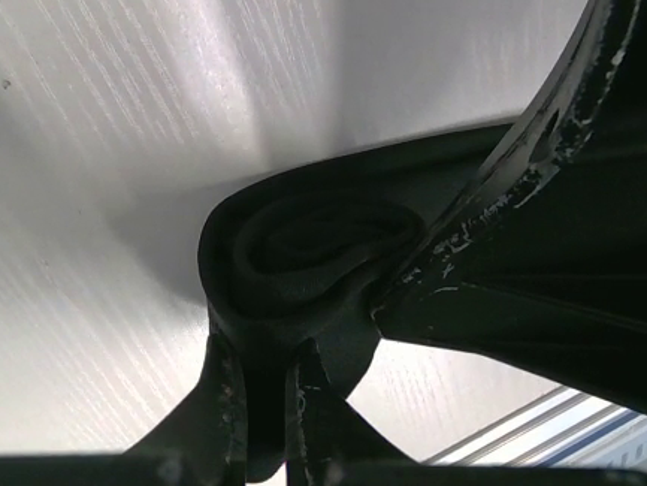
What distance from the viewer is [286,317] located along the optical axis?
0.133 metres

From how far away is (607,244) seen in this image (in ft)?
0.351

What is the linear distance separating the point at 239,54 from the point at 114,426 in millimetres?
127

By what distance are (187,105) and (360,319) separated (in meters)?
0.069

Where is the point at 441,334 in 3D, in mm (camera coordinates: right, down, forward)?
(28, 22, 144)

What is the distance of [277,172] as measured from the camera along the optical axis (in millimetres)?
166

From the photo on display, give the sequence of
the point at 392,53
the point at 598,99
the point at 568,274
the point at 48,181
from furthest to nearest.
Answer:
1. the point at 392,53
2. the point at 48,181
3. the point at 568,274
4. the point at 598,99

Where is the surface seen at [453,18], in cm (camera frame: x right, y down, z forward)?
(3.5, -6.0, 16.4)

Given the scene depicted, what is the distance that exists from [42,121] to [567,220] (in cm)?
11.3

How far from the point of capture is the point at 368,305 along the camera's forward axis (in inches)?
5.96

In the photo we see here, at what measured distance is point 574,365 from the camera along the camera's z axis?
12.6cm

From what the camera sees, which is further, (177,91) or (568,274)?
(177,91)

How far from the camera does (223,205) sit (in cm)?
16.0

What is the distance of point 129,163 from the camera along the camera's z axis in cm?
14.6

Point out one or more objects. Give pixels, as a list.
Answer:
- tie (302, 253)

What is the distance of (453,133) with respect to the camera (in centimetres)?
18.1

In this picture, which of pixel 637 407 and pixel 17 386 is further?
pixel 17 386

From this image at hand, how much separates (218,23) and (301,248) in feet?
0.192
